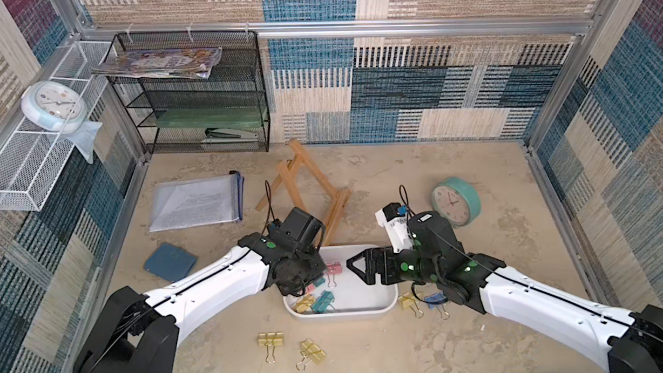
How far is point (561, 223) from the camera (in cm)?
109.2
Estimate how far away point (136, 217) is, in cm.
108.0
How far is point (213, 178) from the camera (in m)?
1.161
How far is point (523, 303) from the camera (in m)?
0.545
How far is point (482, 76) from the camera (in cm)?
109.5
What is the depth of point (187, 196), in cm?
111.2
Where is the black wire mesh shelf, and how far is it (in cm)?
(227, 109), 115.0 cm
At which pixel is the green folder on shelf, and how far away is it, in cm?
(232, 118), 102.4 cm
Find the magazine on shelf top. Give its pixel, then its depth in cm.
(153, 62), 89.1 cm
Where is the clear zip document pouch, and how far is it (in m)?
(218, 199), 1.089 m
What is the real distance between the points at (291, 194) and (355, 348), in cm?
35.2
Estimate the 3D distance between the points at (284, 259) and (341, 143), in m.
0.683
